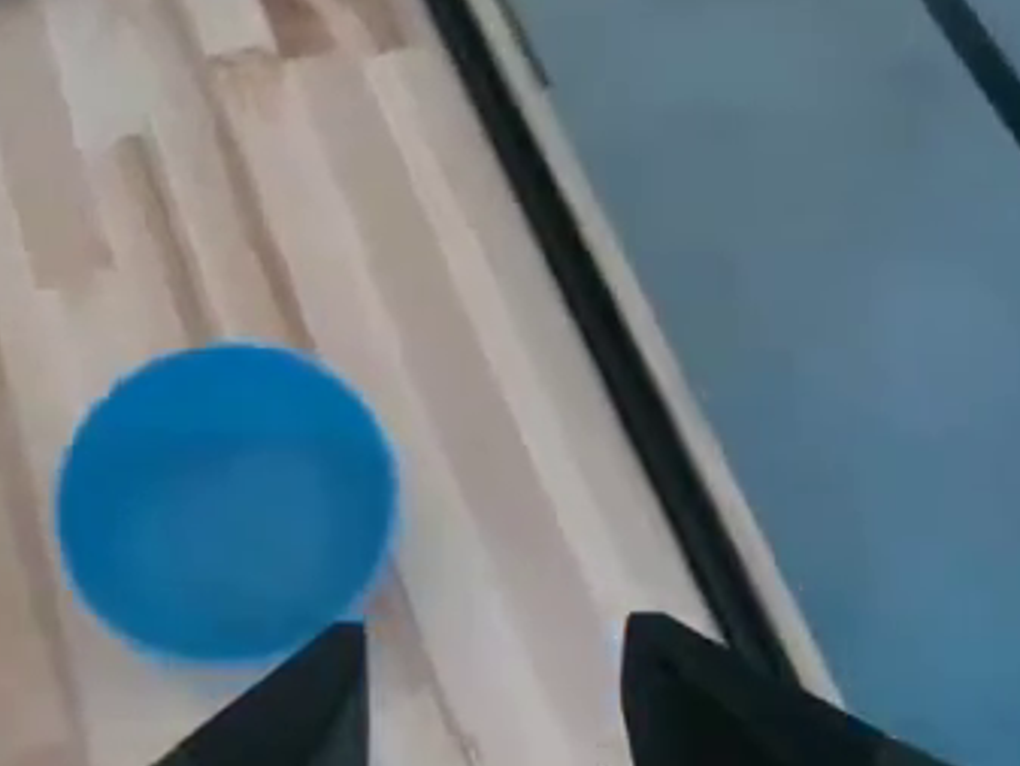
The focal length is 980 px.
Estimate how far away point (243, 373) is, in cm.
46.6
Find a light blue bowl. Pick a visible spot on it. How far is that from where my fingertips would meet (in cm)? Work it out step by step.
Where the fingertips would meet: at (503, 674), depth ≈ 10.9 cm
Light blue bowl: at (225, 495), depth ≈ 49.4 cm
Forward = object depth − fingertip depth = 49.4 − 10.9 = 38.5 cm
Right of the fingertips ≈ -10.3 cm
Down from the fingertips ≈ -2.5 cm
Straight-line distance = √(forward² + right² + down²) = √(38.5² + (-10.3)² + (-2.5)²) = 39.9 cm
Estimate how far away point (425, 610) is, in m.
0.491
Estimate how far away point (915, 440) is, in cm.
143.2
